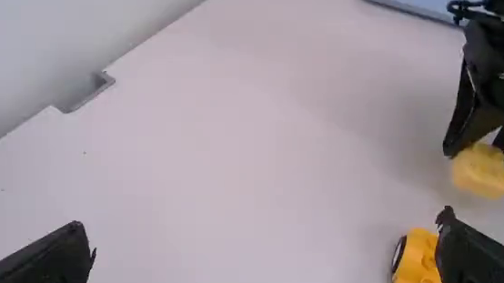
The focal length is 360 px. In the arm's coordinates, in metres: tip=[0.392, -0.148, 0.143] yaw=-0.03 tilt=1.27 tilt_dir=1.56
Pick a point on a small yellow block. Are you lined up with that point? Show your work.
Small yellow block: pixel (478, 166)
Where the gripper would land if lowered vertically: below the image
Gap right in the image ≈ 0.155 m
Gap up in the image ≈ 0.120 m
Image right, in the arm's axes = (cos(yaw), sin(yaw)) = (cos(-0.03), sin(-0.03)) = (1.000, -0.030)
Image up, in the arm's axes = (-sin(yaw), cos(yaw)) = (0.030, 1.000)
Move = gap right × image right + gap up × image up = 0.155 × (1.000, -0.030) + 0.120 × (0.030, 1.000) = (0.159, 0.115) m
New position = tip + move = (0.392, -0.148) + (0.159, 0.115) = (0.551, -0.033) m
Length of the move = √(0.159² + 0.115²) = 0.196 m
Lined up (within 0.02 m)? 0.196 ≥ 0.02, so no
